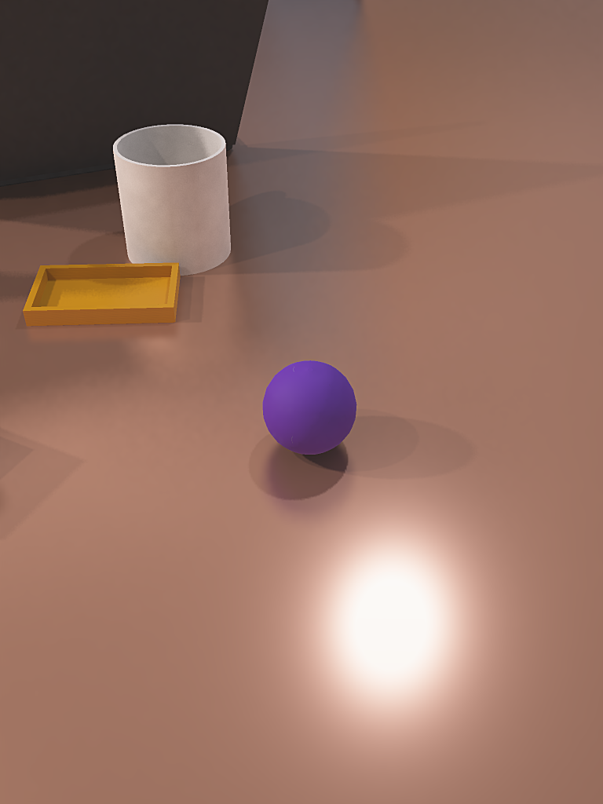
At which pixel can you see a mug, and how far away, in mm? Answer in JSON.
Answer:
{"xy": [174, 196], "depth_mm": 621}

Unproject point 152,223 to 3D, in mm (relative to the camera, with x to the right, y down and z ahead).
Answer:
(-117, -141, 636)

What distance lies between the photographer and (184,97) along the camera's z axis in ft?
2.53

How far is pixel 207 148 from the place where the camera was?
2.211 ft

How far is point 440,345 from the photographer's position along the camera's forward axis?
0.59 meters

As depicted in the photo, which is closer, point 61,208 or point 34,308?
point 34,308

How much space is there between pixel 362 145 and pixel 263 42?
1.377 ft

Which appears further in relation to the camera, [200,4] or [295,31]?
[295,31]

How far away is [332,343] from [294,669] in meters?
0.27

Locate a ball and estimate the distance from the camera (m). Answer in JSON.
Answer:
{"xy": [309, 407], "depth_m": 0.459}

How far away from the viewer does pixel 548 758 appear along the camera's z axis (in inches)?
13.70

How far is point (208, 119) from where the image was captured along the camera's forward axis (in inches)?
32.01

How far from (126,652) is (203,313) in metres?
0.30

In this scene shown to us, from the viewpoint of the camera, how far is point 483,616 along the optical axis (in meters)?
0.41

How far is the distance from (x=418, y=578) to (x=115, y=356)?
0.28 metres

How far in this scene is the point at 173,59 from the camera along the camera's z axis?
71.8 cm

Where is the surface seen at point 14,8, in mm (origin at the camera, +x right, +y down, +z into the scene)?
(-217, -298, 611)

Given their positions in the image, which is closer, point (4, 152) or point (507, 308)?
point (507, 308)

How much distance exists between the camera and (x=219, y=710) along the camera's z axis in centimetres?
36.4
